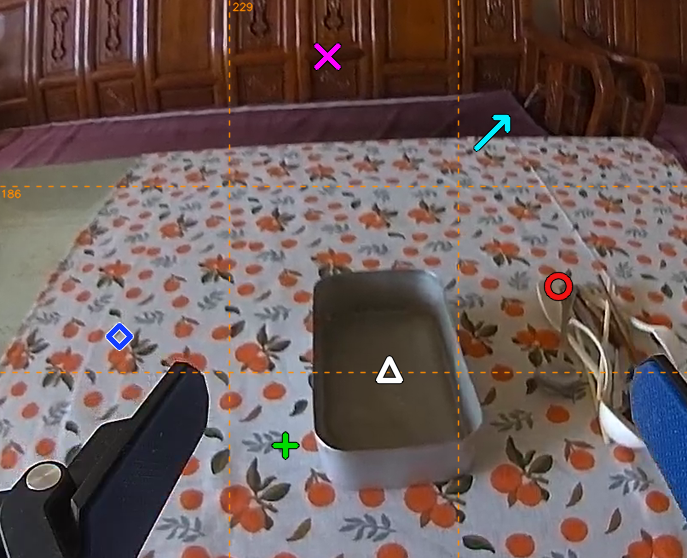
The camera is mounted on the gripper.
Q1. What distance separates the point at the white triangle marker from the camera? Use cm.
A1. Along the camera's viewing axis, the point at the white triangle marker is 47.8 cm out.

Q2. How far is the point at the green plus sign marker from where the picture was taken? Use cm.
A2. The estimated depth of the point at the green plus sign marker from the camera is 41.8 cm.

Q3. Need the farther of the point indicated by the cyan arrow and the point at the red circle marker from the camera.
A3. In terms of distance to the camera, between the point indicated by the cyan arrow and the point at the red circle marker the larger belongs to the point indicated by the cyan arrow.

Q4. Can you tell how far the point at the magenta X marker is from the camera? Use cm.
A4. The range from the camera to the point at the magenta X marker is 144.0 cm.

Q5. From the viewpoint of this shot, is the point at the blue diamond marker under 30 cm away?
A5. No

